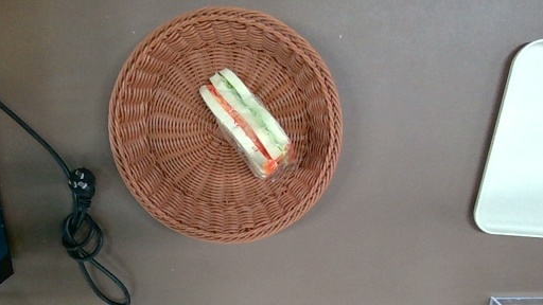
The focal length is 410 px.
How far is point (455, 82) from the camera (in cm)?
54.0
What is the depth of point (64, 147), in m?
0.578
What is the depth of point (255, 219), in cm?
56.8
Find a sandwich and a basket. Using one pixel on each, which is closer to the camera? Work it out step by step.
Sandwich: pixel (245, 124), depth ≈ 47.1 cm
Basket: pixel (159, 151), depth ≈ 56.5 cm
Comparison: 47.1 < 56.5
Closer: sandwich
